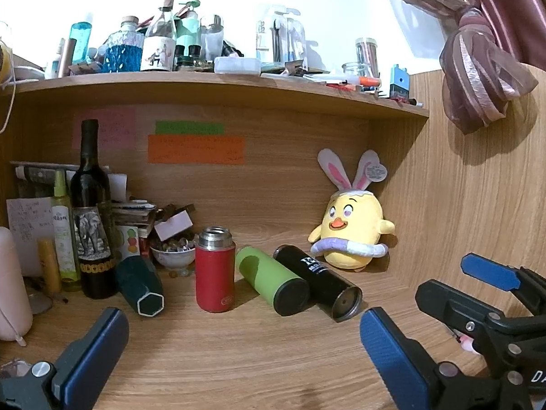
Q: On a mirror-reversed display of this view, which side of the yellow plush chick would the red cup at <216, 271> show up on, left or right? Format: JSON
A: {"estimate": "right"}
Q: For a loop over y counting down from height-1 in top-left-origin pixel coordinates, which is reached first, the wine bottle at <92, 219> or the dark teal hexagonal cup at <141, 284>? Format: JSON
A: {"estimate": "the dark teal hexagonal cup"}
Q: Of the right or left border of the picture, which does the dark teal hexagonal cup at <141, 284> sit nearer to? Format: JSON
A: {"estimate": "left"}
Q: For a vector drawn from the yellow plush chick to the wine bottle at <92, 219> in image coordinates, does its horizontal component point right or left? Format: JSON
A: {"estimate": "left"}
